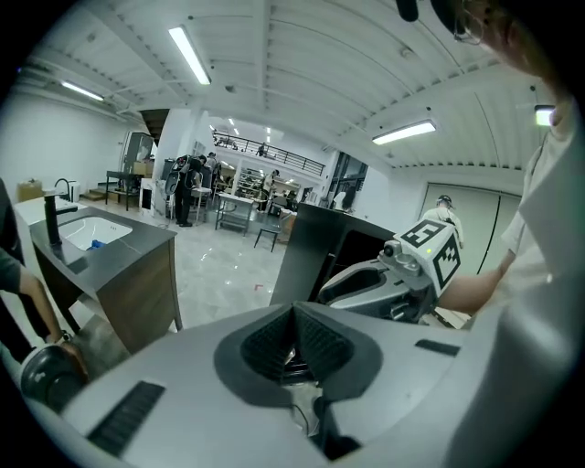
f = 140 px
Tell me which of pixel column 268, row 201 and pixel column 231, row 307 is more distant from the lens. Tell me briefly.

Pixel column 268, row 201, I'd say.

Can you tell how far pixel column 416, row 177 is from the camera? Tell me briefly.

9 ft.

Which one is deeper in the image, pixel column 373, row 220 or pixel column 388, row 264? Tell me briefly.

Pixel column 373, row 220 is the more distant one.

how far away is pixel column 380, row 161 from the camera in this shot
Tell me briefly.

It's 10 ft away.

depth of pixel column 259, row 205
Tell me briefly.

13 ft from the camera.

